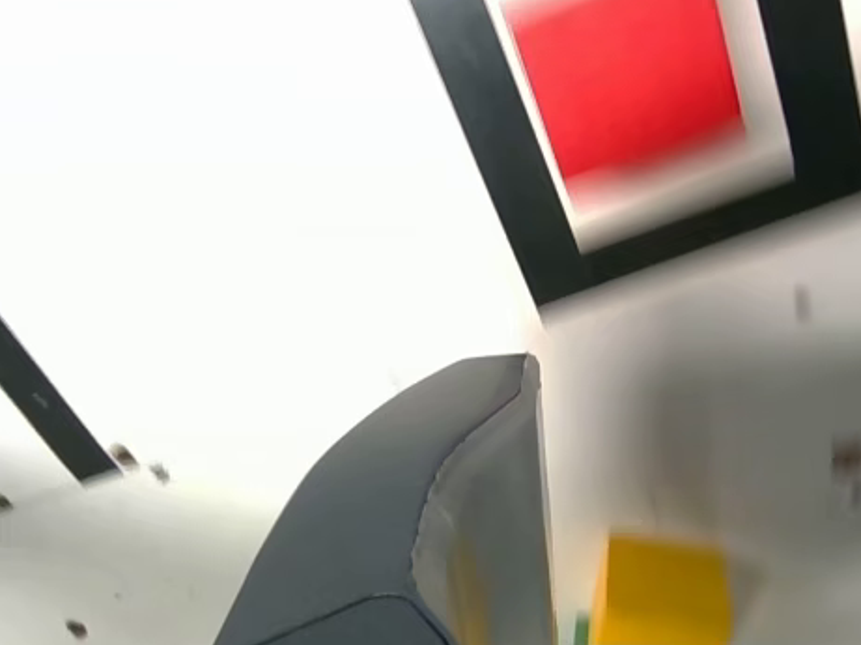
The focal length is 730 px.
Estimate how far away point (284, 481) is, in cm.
26.1
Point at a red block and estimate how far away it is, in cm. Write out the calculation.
Position in the image: (624, 62)
Edges: (534, 92), (727, 49)
Size in the image = sqrt((727 - 534)**2 + (92 - 49)**2) = 198 px
Actual size ~ 4.9 cm
Depth = focal length * actual size / size in the image = 730 * 4.9 / 198 = 18.1 cm
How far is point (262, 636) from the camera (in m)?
0.073
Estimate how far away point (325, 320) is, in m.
0.228
